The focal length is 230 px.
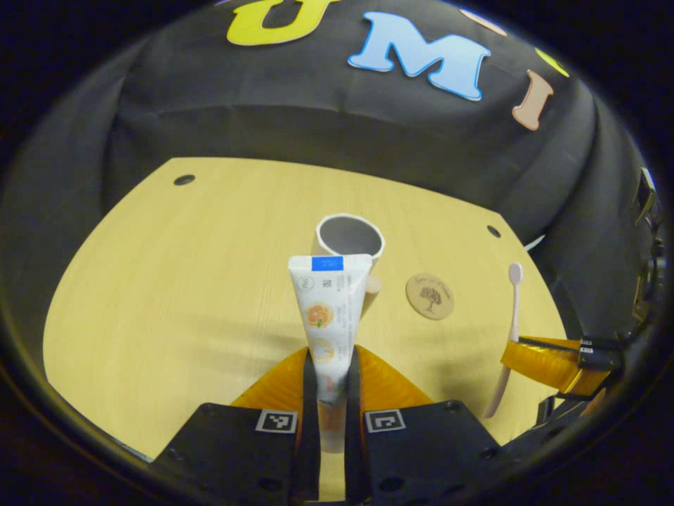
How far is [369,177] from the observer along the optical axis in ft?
2.009

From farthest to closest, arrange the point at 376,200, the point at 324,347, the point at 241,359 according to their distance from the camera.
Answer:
the point at 376,200 → the point at 241,359 → the point at 324,347

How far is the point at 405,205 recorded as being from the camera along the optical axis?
1.755ft

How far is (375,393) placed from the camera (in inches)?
3.25

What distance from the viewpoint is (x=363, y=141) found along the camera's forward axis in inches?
21.19

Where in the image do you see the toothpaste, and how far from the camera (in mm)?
(328, 309), 91 mm

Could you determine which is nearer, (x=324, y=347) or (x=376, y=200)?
(x=324, y=347)

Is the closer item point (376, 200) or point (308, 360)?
point (308, 360)

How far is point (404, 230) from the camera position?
0.453 metres

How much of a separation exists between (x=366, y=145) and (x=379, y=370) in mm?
604

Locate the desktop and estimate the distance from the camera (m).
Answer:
(163, 295), 0.239 m

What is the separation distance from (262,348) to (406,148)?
62.5cm

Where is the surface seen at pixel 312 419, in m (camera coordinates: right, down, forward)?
(-0.009, 0.072, 0.063)

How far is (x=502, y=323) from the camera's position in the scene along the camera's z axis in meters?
0.329

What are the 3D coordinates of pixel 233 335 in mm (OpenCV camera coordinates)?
(-124, 112, 233)

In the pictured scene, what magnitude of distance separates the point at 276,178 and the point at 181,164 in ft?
1.066

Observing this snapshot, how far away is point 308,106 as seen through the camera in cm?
45.5

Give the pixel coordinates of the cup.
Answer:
(347, 239)

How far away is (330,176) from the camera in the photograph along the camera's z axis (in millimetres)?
562

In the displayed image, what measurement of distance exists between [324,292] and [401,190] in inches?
22.92
